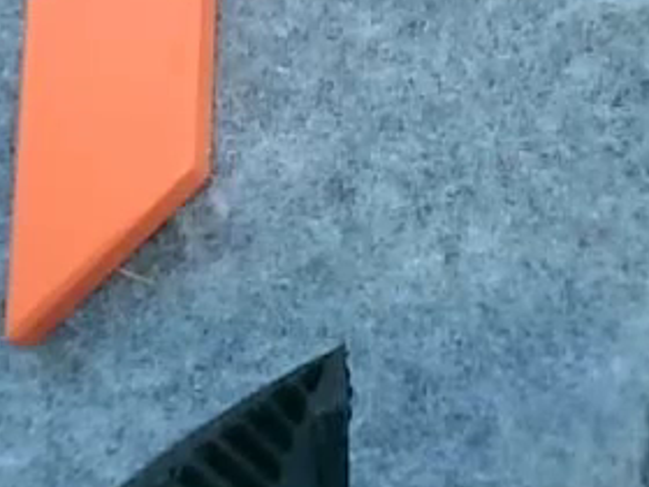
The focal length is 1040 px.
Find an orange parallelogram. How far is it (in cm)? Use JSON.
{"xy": [119, 33], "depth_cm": 14.1}
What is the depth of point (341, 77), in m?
0.145
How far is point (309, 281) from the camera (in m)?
0.141
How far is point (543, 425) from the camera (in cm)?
13.4
